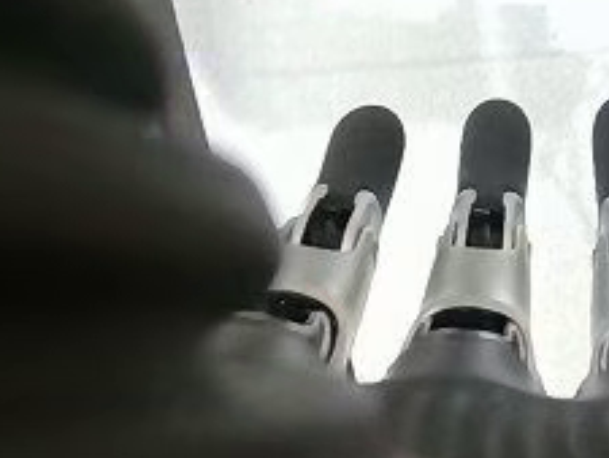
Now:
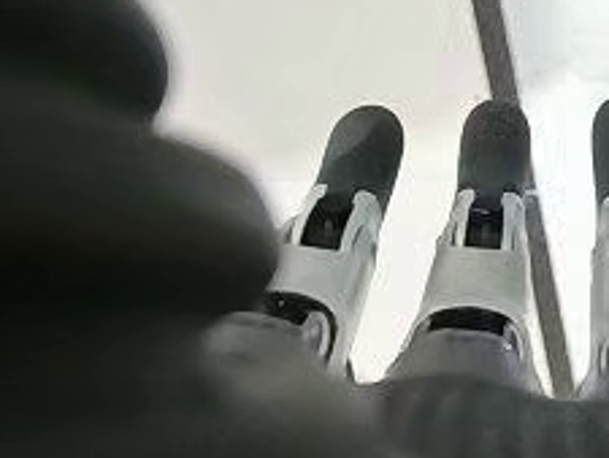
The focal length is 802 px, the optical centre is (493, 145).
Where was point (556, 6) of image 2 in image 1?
[232, 5]
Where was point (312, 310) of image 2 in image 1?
on the gripper
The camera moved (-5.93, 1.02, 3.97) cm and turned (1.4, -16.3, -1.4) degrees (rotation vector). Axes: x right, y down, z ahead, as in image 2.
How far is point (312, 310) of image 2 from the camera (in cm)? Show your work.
Match in image 1: it moves with the camera, so can't triangulate
Depth by eye: about 9.5 cm
